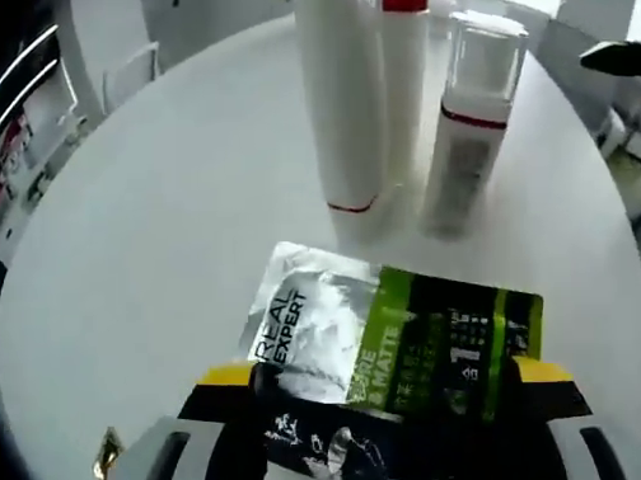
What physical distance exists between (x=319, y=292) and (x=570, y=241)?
0.586 feet

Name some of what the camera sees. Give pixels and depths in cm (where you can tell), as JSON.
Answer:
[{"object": "red-collared pump bottle", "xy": [402, 64], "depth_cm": 10.2}, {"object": "clear-capped white bottle", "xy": [464, 127]}, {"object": "round white table", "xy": [134, 229]}, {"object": "small gold packet", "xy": [108, 457]}, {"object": "tall white tube", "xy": [340, 76], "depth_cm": 7.6}]

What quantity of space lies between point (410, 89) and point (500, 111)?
51 millimetres

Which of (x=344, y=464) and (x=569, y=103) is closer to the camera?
(x=344, y=464)

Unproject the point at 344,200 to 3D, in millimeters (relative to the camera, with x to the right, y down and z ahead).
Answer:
(11, -19, 127)

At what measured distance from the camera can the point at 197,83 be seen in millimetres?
468

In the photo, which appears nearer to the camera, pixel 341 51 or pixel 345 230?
pixel 341 51

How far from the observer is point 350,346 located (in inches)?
4.88

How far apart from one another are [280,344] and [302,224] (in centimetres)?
8.0

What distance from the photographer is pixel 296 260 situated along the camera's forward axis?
0.527 feet

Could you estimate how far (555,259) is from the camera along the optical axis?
126mm

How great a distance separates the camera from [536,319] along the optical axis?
0.352 ft

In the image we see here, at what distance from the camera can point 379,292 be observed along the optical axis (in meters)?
0.14

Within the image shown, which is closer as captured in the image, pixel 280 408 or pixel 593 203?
pixel 280 408

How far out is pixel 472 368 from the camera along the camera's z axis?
0.336 ft

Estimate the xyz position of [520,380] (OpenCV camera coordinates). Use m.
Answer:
(0.065, 0.048, 0.063)

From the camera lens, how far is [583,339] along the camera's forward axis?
0.303ft

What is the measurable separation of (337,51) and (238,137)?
0.729ft
